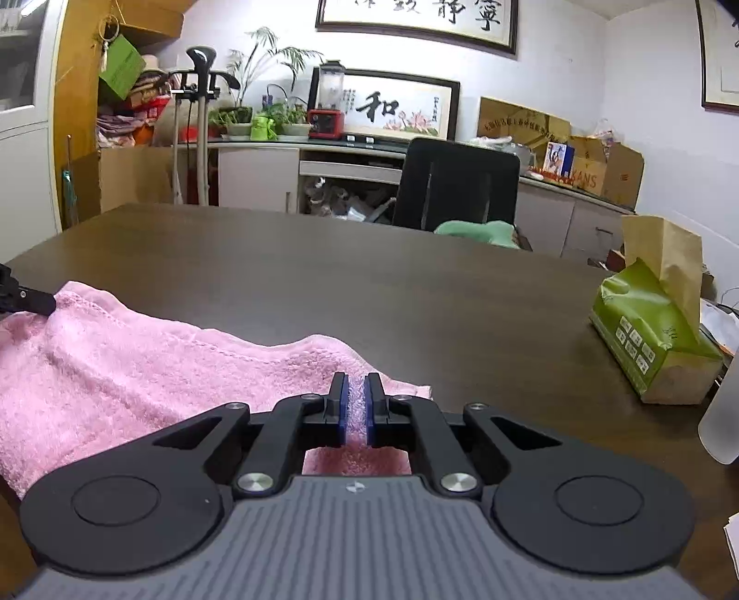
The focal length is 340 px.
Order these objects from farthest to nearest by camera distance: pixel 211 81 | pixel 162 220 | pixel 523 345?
1. pixel 211 81
2. pixel 162 220
3. pixel 523 345

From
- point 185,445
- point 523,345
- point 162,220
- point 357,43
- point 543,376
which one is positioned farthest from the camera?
point 357,43

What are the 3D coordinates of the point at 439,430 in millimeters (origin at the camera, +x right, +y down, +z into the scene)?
(19, 31, 76)

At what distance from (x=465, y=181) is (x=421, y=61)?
0.994m

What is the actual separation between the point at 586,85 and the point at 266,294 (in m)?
2.230

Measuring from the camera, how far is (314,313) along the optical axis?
0.273 m

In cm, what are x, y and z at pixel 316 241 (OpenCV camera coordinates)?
(-5.2, -7.5, 41.9)

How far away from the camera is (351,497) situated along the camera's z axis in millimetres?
54

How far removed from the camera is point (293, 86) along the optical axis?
165.2 cm

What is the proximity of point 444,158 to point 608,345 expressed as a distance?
3.416 feet

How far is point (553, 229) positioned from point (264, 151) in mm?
1313

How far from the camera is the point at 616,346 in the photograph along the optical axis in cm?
24.5

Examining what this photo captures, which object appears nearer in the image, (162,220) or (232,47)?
(162,220)

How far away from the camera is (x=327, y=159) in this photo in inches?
55.82

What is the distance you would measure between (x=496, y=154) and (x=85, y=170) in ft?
5.480

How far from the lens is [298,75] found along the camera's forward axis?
1.629 meters

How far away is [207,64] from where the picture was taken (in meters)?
1.045

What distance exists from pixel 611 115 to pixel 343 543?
2.289m

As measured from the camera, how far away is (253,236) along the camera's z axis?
0.419 meters

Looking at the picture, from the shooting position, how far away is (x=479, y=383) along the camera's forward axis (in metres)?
0.214

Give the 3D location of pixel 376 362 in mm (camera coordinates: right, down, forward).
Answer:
(12, 40, 226)

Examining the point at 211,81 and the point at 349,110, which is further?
the point at 349,110

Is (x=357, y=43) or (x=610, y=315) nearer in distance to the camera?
(x=610, y=315)
